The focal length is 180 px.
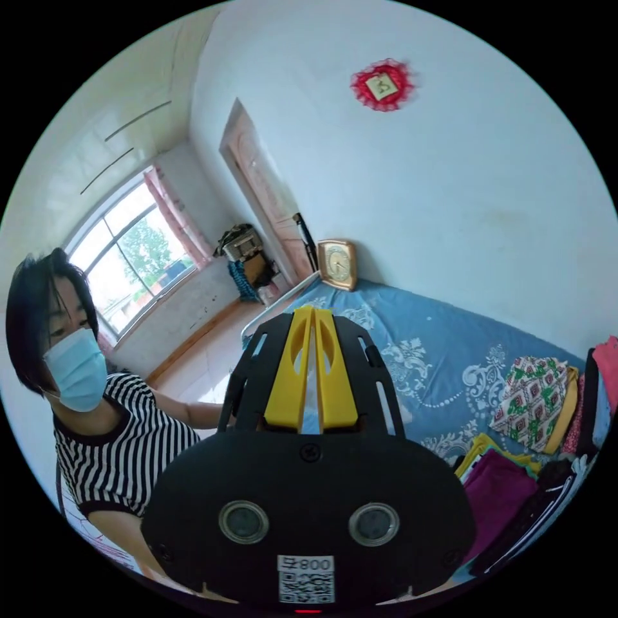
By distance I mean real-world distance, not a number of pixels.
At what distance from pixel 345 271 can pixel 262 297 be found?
1833mm

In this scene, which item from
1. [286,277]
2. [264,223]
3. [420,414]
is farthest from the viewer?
[286,277]

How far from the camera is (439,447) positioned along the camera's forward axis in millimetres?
417

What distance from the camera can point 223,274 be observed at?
3.092 meters

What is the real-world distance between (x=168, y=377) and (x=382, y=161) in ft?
13.530

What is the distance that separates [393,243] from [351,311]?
1.585ft

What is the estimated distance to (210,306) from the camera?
123.81 inches

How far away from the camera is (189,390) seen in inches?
84.59

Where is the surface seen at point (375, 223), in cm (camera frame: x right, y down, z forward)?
(36.3, -51.1, 90.4)

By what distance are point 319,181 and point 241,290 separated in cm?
254.0

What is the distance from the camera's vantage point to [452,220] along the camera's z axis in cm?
55.3

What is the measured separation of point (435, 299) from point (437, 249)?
30.7 cm

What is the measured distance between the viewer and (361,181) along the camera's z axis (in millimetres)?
772

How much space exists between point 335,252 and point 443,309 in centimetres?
83.1

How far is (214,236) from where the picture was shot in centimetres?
278.7

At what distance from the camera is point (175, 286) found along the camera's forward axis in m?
2.701

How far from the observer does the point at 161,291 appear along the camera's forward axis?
269.2cm

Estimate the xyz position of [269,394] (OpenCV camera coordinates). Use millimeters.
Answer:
(-17, 32, 66)

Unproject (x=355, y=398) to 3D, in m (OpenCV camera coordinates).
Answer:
(0.018, 0.033, 0.065)

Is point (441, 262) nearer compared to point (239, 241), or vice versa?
point (441, 262)

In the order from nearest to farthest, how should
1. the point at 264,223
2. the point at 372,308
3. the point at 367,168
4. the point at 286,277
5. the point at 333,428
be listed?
the point at 333,428
the point at 367,168
the point at 372,308
the point at 264,223
the point at 286,277

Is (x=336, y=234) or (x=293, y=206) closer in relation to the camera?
(x=336, y=234)

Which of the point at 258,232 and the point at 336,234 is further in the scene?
the point at 258,232
